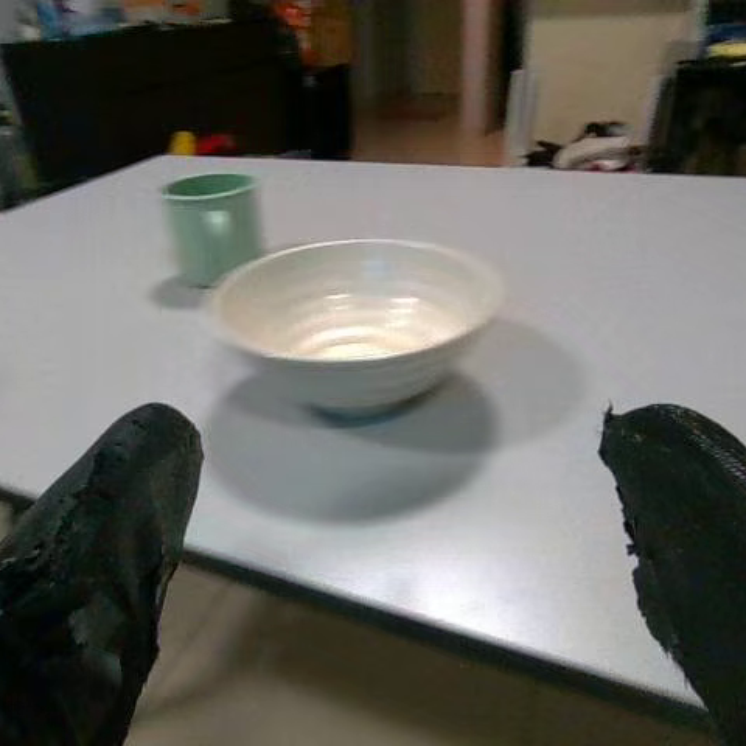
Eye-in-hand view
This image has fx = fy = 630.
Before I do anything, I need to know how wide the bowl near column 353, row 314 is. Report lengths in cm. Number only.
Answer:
13.8
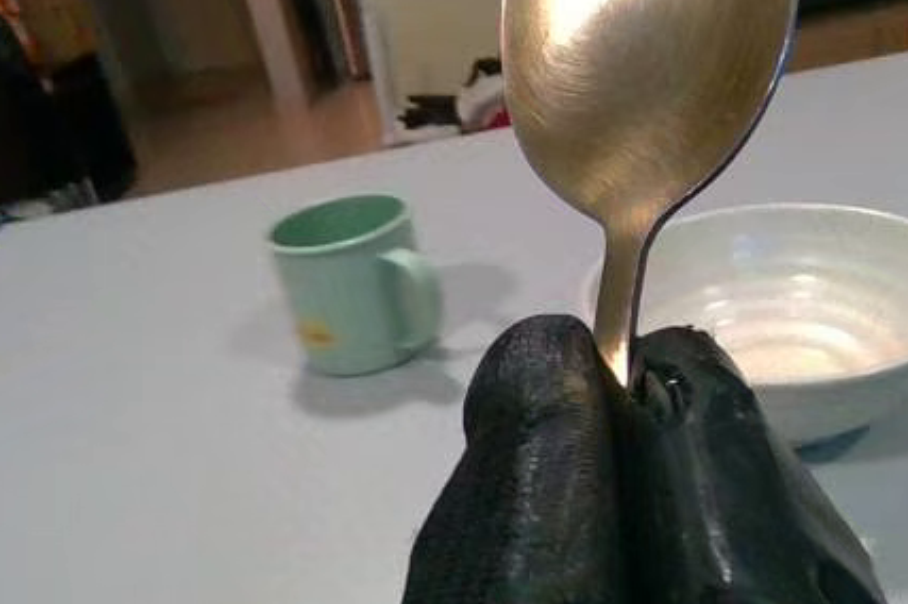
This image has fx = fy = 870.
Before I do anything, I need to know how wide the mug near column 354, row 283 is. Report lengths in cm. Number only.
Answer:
7.4
